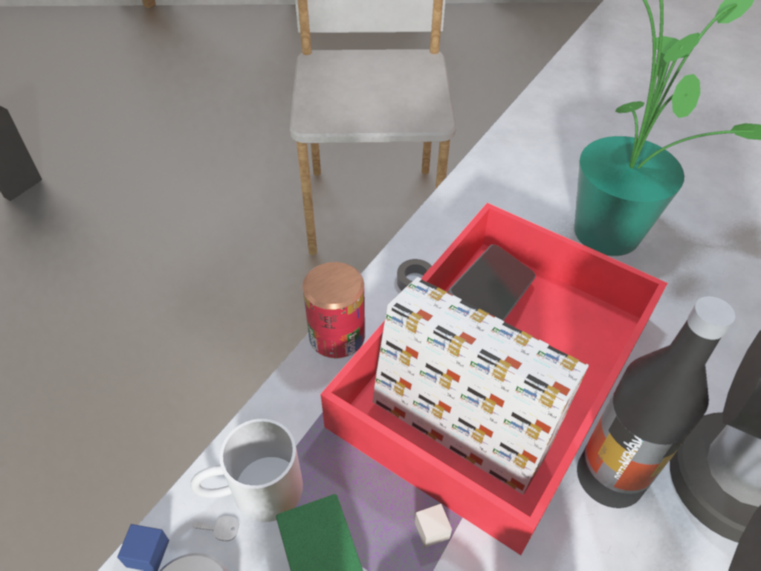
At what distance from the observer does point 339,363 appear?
2.765 feet

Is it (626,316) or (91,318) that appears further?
(91,318)

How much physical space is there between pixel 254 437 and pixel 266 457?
0.052 m

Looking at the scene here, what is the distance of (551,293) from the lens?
91.7 centimetres

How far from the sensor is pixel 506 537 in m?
0.682

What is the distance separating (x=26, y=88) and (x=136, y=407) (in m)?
1.645

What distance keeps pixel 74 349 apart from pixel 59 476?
1.244 ft

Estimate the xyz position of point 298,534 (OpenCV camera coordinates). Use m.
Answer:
(-0.083, 0.251, 0.665)

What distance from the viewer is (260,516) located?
698 millimetres

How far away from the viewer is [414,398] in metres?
0.741

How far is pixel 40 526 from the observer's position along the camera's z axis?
4.944 ft

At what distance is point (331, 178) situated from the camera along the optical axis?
7.531ft

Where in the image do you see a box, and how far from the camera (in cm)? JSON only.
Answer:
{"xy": [473, 382], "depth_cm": 67.2}

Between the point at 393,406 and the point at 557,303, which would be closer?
the point at 393,406

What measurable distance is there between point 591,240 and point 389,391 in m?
0.403

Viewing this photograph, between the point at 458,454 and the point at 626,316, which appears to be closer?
the point at 458,454

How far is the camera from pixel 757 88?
49.37 inches

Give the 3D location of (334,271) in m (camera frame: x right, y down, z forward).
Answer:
(-0.055, -0.017, 0.798)

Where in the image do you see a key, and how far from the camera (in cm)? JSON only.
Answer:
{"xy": [221, 528], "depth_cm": 70.3}
